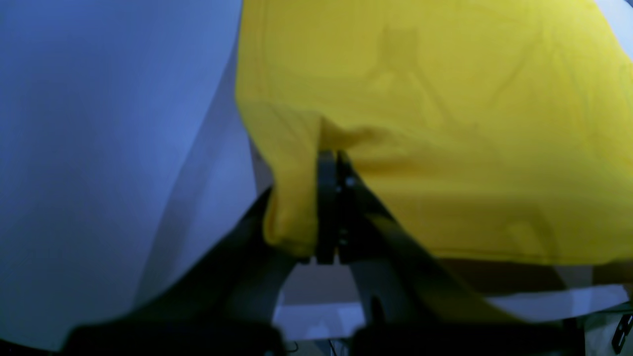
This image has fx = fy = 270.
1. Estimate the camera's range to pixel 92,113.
19.2 centimetres.
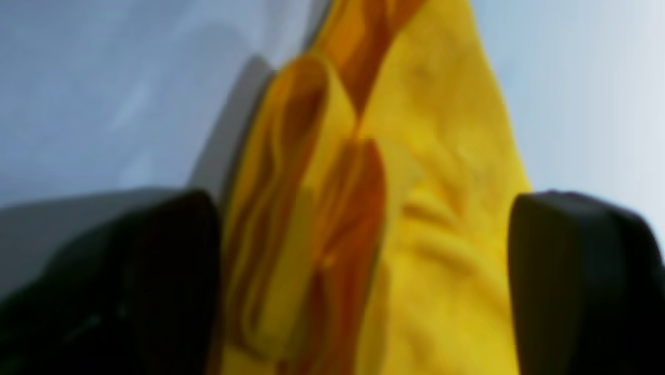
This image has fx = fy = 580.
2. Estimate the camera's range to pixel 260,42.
12.5 centimetres.
